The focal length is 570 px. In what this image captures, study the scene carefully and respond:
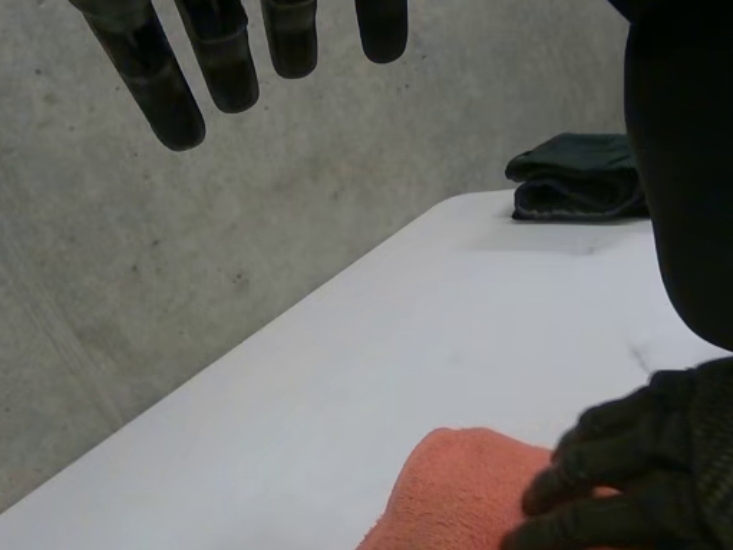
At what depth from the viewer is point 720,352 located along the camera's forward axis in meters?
0.384

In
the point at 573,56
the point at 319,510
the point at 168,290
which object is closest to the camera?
the point at 319,510

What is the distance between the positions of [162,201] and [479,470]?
53.2cm

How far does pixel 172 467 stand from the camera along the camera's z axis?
53.7 centimetres

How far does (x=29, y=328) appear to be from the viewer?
1.982ft

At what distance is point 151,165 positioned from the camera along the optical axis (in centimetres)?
68.1

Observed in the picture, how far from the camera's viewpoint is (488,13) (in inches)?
43.65

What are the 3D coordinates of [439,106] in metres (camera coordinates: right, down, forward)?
(0.134, -0.307, 1.017)

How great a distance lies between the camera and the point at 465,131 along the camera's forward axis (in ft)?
3.507

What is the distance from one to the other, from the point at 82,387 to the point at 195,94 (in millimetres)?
372

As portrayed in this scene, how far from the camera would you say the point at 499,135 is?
1.144 m

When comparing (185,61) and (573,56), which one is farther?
(573,56)

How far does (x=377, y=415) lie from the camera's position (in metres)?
0.478

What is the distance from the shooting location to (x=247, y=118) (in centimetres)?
76.2

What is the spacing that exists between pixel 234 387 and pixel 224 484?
0.587 ft

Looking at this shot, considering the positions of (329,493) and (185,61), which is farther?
(185,61)

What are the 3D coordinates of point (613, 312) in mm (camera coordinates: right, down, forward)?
(217, 33, 484)

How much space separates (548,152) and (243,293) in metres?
0.444

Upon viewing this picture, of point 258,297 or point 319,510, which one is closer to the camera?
point 319,510

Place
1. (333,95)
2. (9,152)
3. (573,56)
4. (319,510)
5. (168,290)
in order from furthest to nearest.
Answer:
(573,56) → (333,95) → (168,290) → (9,152) → (319,510)

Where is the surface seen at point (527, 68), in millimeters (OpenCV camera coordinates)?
(351, -452, 1203)

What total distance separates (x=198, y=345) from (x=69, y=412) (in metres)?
0.159

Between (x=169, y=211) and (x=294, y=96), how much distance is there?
25.2cm
